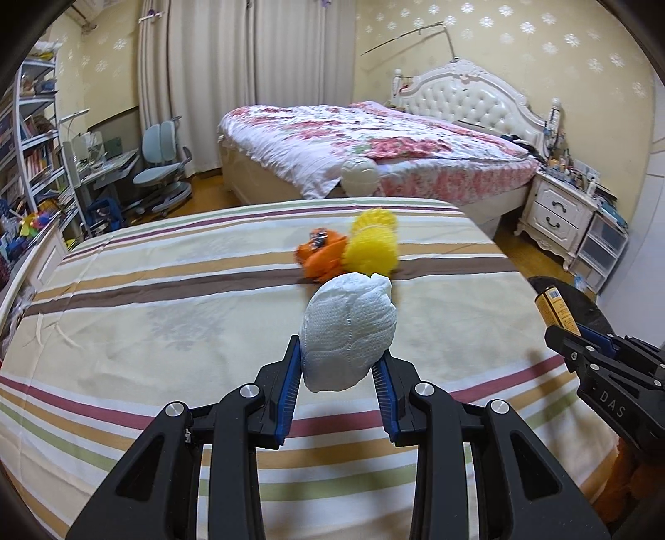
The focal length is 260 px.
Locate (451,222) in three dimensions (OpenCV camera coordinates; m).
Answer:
(0.173, -0.085, 0.349)

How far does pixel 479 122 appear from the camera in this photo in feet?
5.717

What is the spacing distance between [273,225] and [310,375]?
25.7 cm

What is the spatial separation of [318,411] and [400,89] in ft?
10.646

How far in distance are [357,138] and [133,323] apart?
2.644 ft

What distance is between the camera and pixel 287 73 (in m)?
2.120

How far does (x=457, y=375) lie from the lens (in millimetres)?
166

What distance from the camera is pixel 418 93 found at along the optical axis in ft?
7.019

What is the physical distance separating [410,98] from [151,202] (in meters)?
2.912

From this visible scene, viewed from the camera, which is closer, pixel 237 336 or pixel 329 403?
pixel 329 403

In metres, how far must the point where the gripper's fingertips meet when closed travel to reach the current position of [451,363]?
0.104

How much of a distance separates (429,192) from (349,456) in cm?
82.2

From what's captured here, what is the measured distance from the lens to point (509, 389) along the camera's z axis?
0.501 ft

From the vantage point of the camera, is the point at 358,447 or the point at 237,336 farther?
the point at 237,336

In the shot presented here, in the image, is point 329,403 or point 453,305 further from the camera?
point 453,305

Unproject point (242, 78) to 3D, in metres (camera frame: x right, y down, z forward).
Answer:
(-0.981, -2.095, 1.903)

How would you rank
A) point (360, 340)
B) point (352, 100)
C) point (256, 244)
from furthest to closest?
point (352, 100)
point (256, 244)
point (360, 340)

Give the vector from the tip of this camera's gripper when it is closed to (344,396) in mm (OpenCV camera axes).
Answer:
(6, 43, 26)

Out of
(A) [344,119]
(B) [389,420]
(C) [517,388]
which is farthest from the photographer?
(A) [344,119]

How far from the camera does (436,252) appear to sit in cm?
28.7

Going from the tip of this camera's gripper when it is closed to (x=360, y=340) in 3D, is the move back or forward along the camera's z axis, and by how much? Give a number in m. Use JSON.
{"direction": "back", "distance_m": 0.034}

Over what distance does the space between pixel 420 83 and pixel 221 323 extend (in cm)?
302.9

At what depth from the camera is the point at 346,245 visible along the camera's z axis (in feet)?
0.753

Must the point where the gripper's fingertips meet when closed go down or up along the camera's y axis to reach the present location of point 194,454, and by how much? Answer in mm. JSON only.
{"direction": "down", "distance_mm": 19}

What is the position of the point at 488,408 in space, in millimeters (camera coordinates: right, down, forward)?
(48, 41, 62)

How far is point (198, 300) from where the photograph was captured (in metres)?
0.219

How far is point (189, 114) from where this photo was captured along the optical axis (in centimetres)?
186.5
